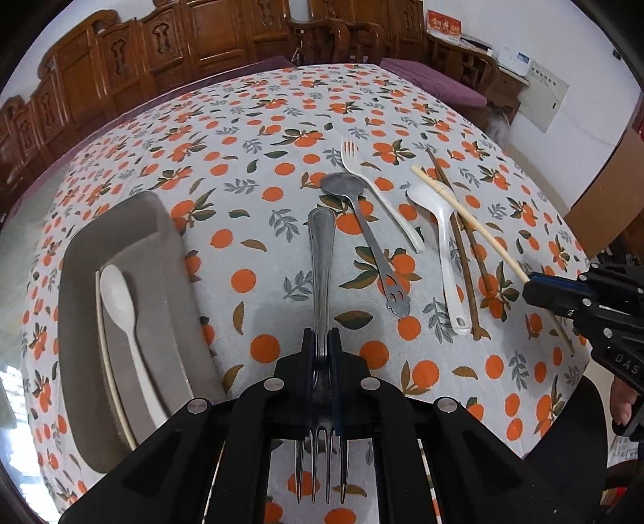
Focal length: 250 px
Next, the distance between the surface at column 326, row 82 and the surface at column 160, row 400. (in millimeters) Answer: 570 millimeters or so.
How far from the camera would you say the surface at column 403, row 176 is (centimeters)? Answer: 25.6 centimeters.
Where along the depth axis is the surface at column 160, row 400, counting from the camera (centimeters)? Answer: It's roughly 14.0 centimeters from the lens.
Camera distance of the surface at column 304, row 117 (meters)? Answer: Depth: 0.314 meters.
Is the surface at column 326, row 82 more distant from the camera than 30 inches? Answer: no
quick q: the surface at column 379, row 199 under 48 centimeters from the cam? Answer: yes
